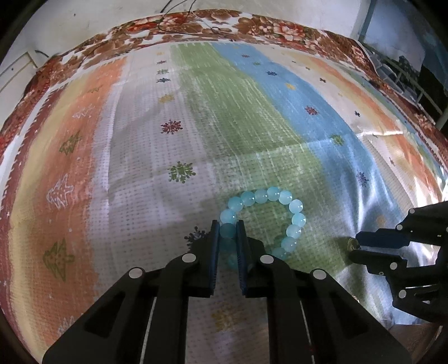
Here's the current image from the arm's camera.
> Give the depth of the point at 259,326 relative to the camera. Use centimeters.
8.6 cm
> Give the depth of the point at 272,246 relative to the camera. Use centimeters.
11.7 cm
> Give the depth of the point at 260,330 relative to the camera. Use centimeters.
8.4 cm
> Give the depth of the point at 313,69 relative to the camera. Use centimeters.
33.9 cm
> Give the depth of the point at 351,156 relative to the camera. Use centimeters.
17.4 cm
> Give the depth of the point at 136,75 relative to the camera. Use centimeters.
23.1 cm
